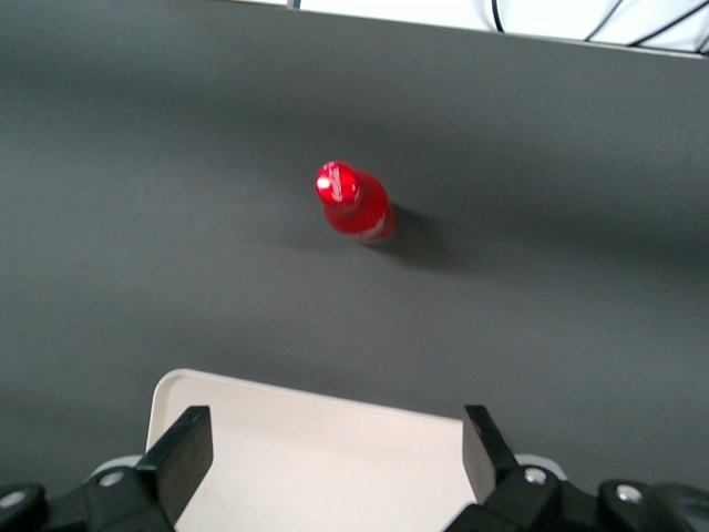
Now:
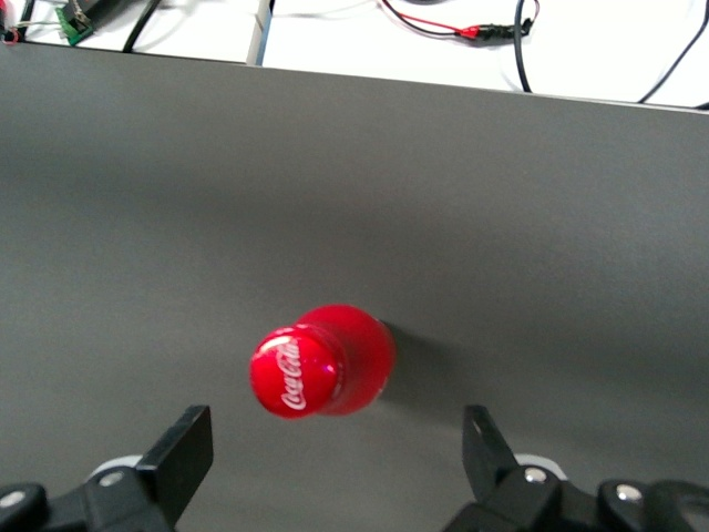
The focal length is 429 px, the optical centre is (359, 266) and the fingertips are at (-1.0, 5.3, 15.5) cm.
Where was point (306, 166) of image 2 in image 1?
[333, 87]
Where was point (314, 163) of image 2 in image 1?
[339, 85]
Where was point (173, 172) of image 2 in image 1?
[235, 90]
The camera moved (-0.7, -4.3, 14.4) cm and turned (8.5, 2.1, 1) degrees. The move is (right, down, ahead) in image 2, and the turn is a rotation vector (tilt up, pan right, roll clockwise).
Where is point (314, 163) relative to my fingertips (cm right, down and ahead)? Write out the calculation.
Match in image 1: (339, 85)
Lens distortion: small
Without the rotation = (339, 85) rotated by (-8.5, -2.1, -1) degrees = (322, 156)
Shift in x = 322 − 314 = 8 px, too small to triangulate
Estimated depth ≈ 33.3 cm
Right of the camera = (x − centre x) × depth ÷ focal length = (314 − 359) × 33.3 ÷ 429 = -3.5 cm
Down from the camera = (y − centre y) × depth ÷ focal length = (163 − 266) × 33.3 ÷ 429 = -8.0 cm
From the fingertips = (right, down, depth) − fingertips = (-3.5, -8.0, 33.3) − (-1.0, 5.3, 15.5) = (-2.5, -13.3, 17.8) cm
Between the fingers? no
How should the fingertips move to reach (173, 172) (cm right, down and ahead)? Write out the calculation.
Match in image 1: (235, 90)
Lens distortion: small
Without the rotation = (235, 90) rotated by (-8.5, -2.1, -1) degrees = (222, 161)
Shift in x = 222 − 173 = 49 px
Pixels from centre = 222 − 359 = -137 px
Depth = (focal length × move right − pixels from centre × move ahead) ÷ shift = (429 × (-0.7) − (-137) × 14.4) ÷ 49 = (-300.3 − (-1972.8)) ÷ 49 = 1672.5 ÷ 49 = 34.1 cm
Right of the camera ≈ -14.9 cm
Down from the camera ≈ -7.6 cm
From the fingertips = (right, down, depth) − fingertips = (-14.9, -7.6, 34.1) − (-1.0, 5.3, 15.5) = (-13.9, -12.9, 18.6) cm
Between the fingers? no
